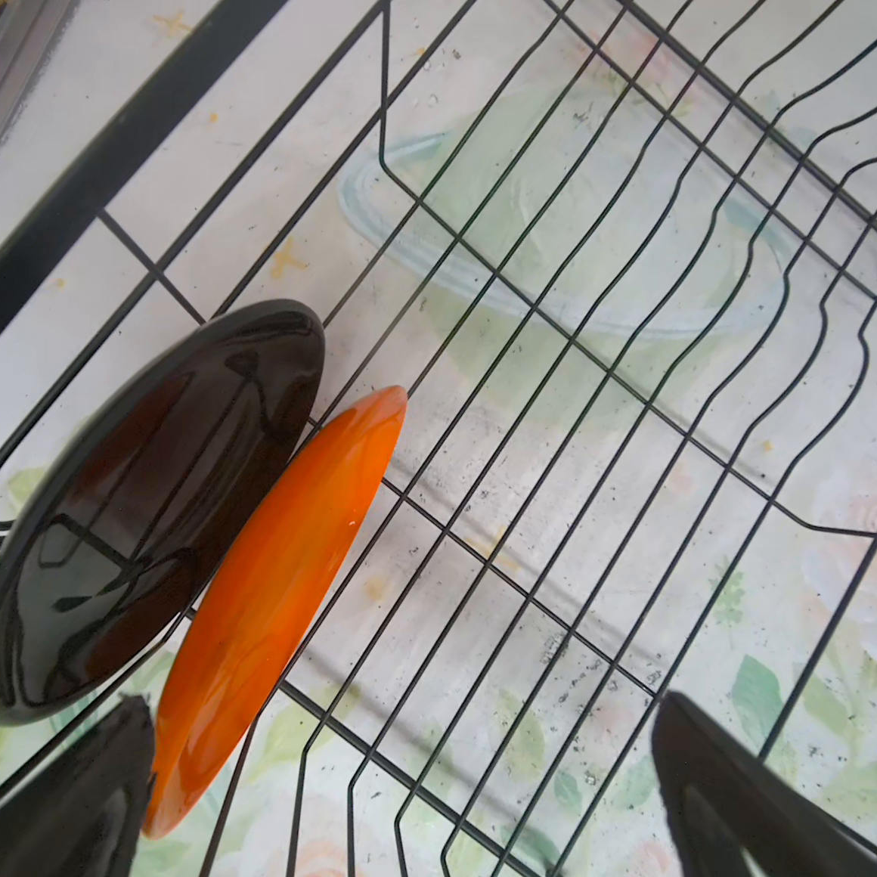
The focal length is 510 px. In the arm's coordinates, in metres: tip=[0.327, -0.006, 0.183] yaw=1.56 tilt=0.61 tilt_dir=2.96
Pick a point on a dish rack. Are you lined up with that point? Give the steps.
Dish rack: at (20, 277)
Going straight down, the gripper lands at: (362, 590)
Error right in the image: about -0.084 m
Error up in the image: about 0.088 m
Image right, in the arm's axes = (cos(yaw), sin(yaw)) = (cos(1.56), sin(1.56)) = (0.011, 1.000)
Image up, in the arm's axes = (-sin(yaw), cos(yaw)) = (-1.000, 0.011)
Move = error right * image right + error up * image up = -0.084 * (0.011, 1.000) + 0.088 * (-1.000, 0.011) = (-0.089, -0.083) m
New position = tip + move = (0.327, -0.006) + (-0.089, -0.083) = (0.238, -0.089) m
Length of the move = sqrt((-0.089)^2 + (-0.083)^2) = 0.122 m
Lined up (within 0.02 m)? 0.122 >= 0.02, so no
